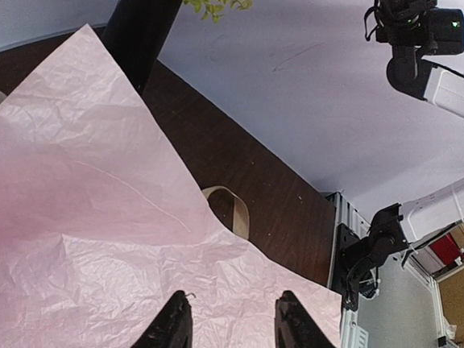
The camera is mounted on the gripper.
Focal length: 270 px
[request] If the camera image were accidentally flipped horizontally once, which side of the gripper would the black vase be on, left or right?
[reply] right
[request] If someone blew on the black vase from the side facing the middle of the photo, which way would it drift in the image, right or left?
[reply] left
